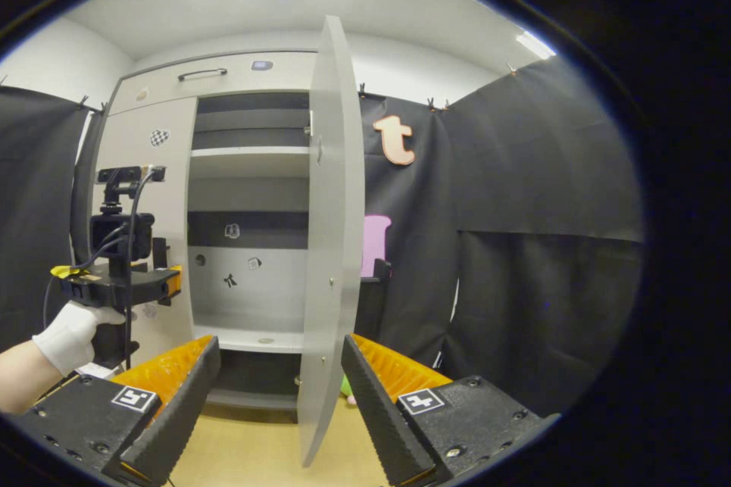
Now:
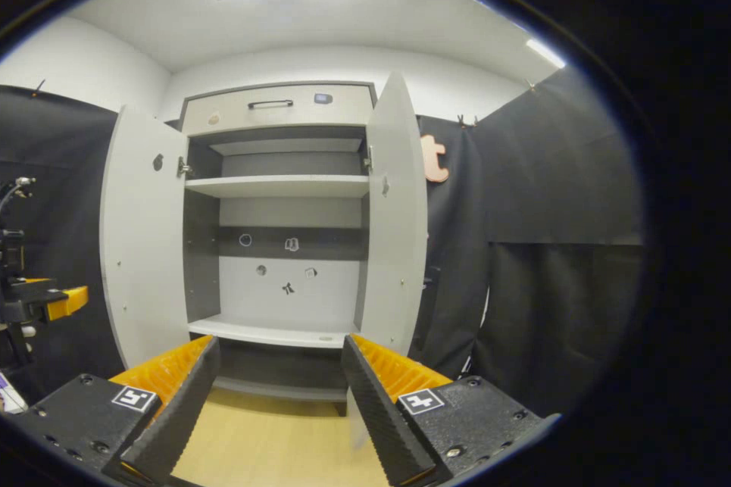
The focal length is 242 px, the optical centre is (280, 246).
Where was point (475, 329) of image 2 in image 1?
[444, 324]
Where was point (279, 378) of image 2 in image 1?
[222, 381]
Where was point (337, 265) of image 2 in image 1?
[282, 254]
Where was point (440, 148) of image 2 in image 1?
[406, 130]
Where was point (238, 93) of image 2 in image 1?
[172, 67]
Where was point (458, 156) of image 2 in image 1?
[426, 139]
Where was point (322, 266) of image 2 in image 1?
[266, 255]
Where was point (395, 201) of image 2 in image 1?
[327, 166]
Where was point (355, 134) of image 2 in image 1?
[298, 104]
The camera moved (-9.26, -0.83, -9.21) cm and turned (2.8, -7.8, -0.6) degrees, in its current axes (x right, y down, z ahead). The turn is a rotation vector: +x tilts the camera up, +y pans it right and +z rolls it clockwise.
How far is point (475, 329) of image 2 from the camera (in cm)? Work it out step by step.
Same point in image 1: (444, 324)
Lens distortion: too large to triangulate
Estimated depth ≈ 92.3 cm
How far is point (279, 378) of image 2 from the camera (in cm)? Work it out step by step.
Same point in image 1: (222, 381)
Lens distortion: too large to triangulate
Estimated depth ≈ 70.6 cm
